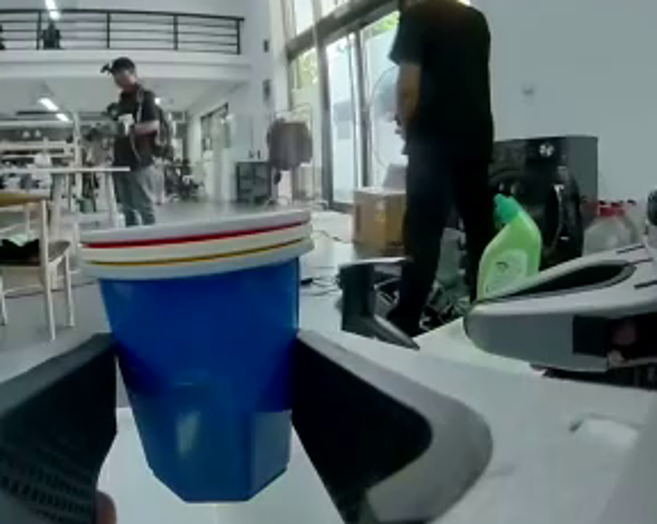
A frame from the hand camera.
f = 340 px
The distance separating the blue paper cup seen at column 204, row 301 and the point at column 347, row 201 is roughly 453 cm.
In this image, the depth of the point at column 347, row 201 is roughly 454 cm.
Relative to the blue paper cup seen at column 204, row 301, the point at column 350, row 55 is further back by 372 cm.
